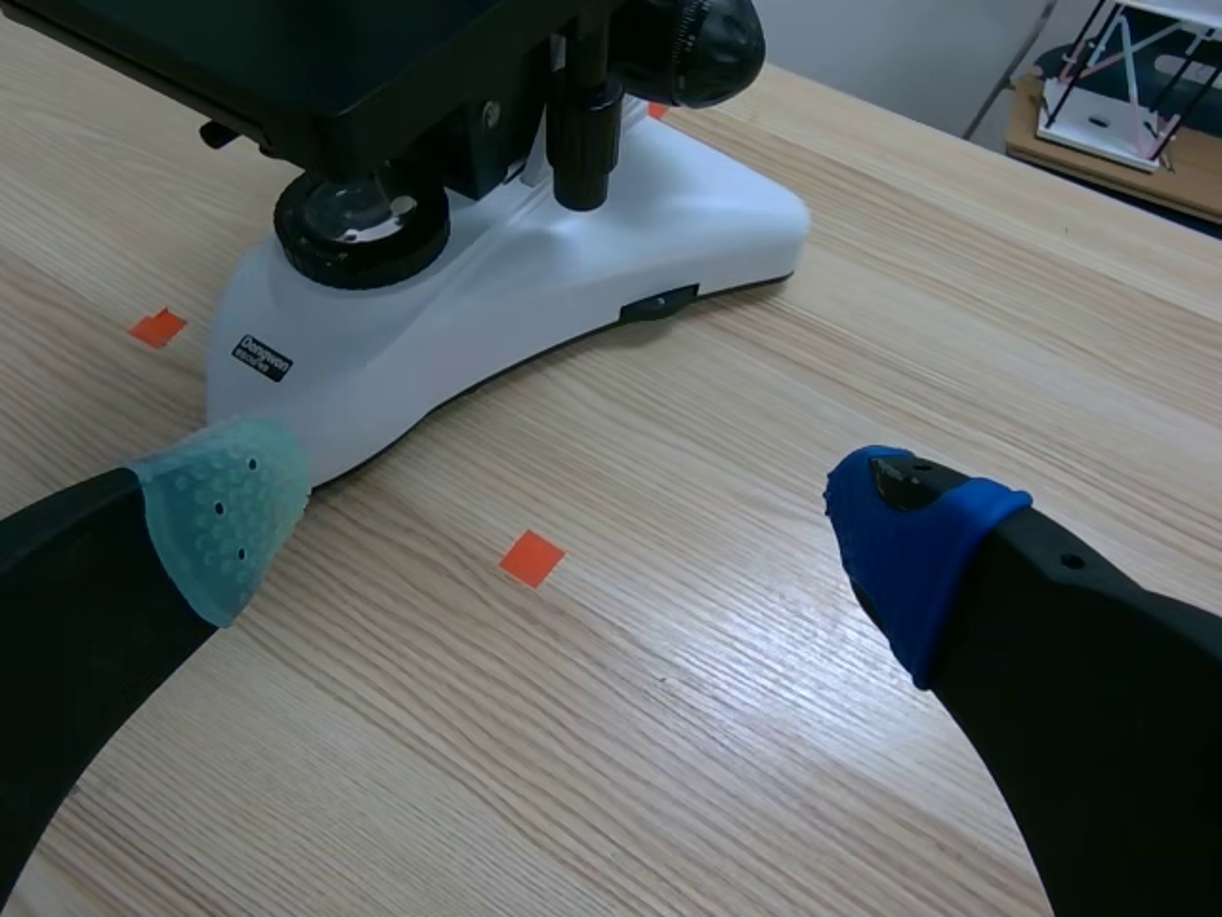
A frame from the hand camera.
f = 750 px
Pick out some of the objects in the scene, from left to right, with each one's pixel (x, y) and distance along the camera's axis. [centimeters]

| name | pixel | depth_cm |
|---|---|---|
| orange tape square | [159, 329] | 35.0 |
| white microscope | [485, 188] | 29.3 |
| orange tape square | [531, 558] | 30.4 |
| white metal stand | [1131, 134] | 96.8 |

